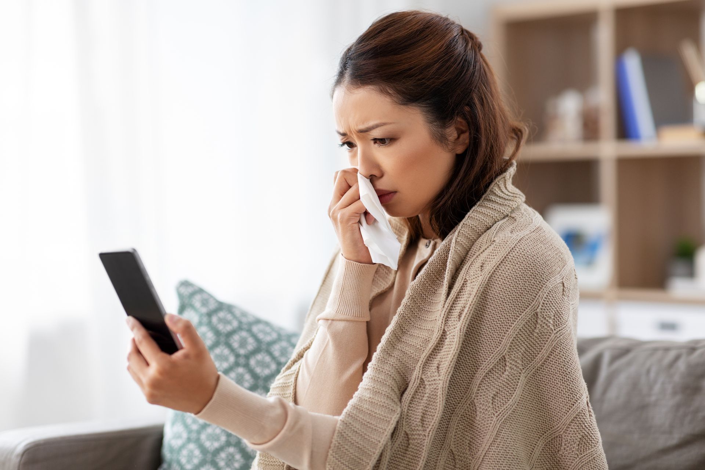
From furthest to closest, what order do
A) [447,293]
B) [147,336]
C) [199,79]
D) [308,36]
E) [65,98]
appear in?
[308,36], [199,79], [65,98], [447,293], [147,336]

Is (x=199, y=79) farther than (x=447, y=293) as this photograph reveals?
Yes

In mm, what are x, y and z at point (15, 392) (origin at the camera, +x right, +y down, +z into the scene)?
(-851, 398, 1815)

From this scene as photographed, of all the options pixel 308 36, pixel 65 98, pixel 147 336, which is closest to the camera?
pixel 147 336

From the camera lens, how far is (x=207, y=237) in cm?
235

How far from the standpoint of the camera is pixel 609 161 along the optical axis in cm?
315

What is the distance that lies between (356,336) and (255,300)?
4.21 ft

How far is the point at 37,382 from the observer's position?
6.16 feet

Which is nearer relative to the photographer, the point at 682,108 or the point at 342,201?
the point at 342,201

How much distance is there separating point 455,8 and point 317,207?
132cm

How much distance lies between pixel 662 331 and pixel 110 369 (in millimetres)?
2182

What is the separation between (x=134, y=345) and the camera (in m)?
0.97

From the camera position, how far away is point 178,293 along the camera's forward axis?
172 cm

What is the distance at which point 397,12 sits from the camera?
129 cm

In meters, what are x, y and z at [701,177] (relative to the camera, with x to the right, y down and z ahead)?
(1.59, -0.26, 3.27)

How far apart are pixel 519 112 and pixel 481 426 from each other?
2.52 metres

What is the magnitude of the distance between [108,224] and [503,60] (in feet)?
7.08

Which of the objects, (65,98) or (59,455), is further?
(65,98)

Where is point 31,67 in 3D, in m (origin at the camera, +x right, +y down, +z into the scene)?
(-0.82, -0.43, 1.83)

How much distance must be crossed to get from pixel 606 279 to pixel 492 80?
7.04ft

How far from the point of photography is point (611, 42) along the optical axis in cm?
312

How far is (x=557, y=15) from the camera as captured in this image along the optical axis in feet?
10.9

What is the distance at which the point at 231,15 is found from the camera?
2449 millimetres
